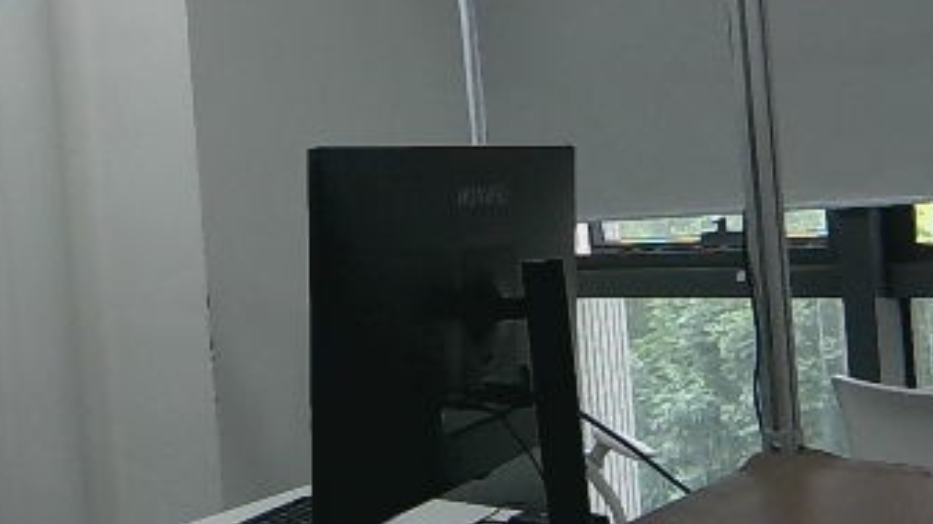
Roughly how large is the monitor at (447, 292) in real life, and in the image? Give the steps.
Physical size ≈ 32.1 cm
Edges: (446, 148), (450, 496)
Size in the image = sqrt((450 - 446)^2 + (496 - 148)^2) = 348 px
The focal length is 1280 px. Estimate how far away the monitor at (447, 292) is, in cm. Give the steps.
Distance from the camera = focal length * physical size / size in the image = 1280 * 32.1 / 348 = 118.1 cm
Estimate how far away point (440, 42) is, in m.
3.077
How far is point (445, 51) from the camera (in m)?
3.094
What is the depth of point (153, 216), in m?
2.538
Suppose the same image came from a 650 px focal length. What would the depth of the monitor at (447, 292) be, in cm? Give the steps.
Distance from the camera = focal length * physical size / size in the image = 650 * 32.1 / 348 = 60.0 cm
